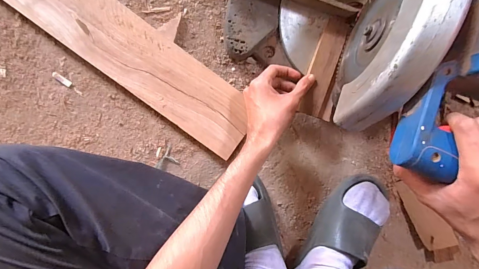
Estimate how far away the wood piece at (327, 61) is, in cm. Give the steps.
Opposite edges: (339, 17), (309, 115)
Physical span ≈ 16.0 cm
Span in pixels = √((339 − 309)² + (115 − 17)²) = 102 px
Focal length ≈ 280 px
Distance from the camera = focal length × physical span ÷ span in pixels = 280 × 16.0 ÷ 102 = 43.9 cm
